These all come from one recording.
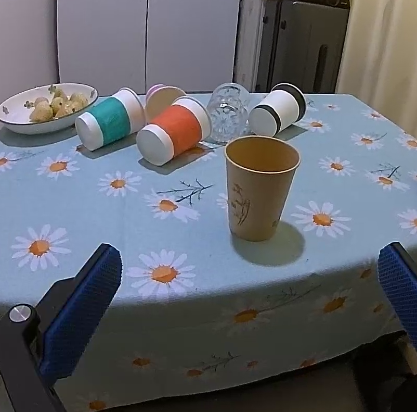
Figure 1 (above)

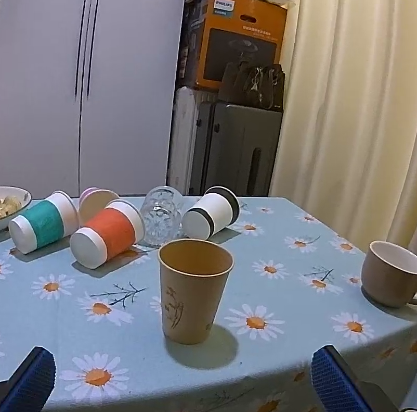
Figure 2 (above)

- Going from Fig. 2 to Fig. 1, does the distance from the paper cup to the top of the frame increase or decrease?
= decrease
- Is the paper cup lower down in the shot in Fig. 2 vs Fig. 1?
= yes
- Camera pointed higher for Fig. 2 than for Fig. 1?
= yes
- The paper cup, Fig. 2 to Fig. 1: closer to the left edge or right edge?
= right edge
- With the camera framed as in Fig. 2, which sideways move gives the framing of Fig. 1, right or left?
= left
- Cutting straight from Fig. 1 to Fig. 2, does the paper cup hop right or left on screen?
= left
